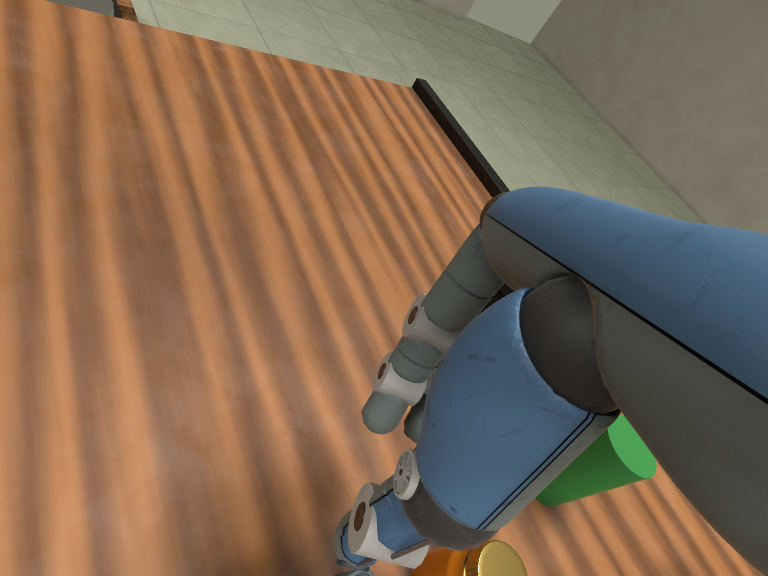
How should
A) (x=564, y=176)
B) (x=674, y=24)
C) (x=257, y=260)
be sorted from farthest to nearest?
(x=674, y=24) → (x=564, y=176) → (x=257, y=260)

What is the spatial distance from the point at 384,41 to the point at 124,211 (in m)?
3.664

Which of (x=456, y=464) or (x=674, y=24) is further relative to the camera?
(x=674, y=24)

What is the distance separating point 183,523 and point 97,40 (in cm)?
61.7

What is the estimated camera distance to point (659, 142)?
5.136 meters

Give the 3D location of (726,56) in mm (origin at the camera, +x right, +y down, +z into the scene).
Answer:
(3703, -2503, 4559)

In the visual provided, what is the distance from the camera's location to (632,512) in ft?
1.700

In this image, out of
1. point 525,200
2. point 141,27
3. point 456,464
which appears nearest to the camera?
point 456,464

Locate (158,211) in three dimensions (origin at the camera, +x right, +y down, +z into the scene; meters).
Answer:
(-0.242, -0.082, 0.453)

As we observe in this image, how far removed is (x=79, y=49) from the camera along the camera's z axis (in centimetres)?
54.2

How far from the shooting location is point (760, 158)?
4.442m

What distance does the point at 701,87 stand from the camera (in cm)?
475.7

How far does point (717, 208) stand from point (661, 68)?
1.800 m

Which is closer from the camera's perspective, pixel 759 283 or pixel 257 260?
pixel 759 283

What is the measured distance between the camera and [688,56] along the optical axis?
4816 mm

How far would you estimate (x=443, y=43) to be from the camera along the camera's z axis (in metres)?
4.252

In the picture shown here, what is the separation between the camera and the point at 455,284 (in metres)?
0.209

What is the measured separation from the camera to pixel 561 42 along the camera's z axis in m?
5.915

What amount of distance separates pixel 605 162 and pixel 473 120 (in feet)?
6.347

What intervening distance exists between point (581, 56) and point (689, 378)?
275.17 inches

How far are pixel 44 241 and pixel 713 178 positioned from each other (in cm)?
607.9

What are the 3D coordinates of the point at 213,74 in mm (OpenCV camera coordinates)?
(-261, -327, 646)
